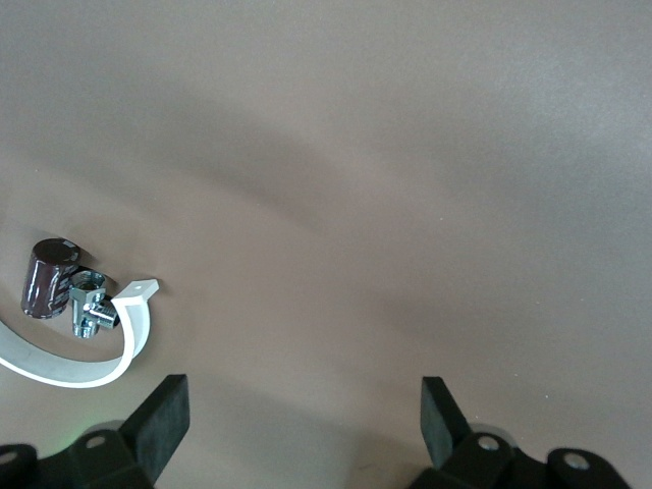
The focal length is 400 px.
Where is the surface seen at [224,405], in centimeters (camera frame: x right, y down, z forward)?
(-9.8, 14.7, 36.7)

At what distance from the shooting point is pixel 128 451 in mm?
101

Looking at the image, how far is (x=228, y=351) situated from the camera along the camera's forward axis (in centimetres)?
33.4

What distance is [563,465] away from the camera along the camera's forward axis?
0.10 metres

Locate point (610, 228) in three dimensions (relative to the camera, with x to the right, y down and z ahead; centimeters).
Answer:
(17.7, -1.3, 24.6)

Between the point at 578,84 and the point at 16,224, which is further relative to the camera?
the point at 16,224

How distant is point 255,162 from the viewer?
252 millimetres

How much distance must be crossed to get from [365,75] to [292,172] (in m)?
0.07

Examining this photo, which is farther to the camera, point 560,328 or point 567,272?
point 560,328

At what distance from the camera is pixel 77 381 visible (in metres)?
0.34

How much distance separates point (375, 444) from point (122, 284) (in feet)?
0.88

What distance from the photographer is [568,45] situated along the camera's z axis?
20.3 cm

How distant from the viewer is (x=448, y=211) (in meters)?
0.25

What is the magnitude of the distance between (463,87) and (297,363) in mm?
239

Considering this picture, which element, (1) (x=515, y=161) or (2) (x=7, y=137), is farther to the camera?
(2) (x=7, y=137)

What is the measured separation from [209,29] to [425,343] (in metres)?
0.26

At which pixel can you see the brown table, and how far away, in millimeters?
[408, 153], 238 millimeters

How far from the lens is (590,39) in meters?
0.20
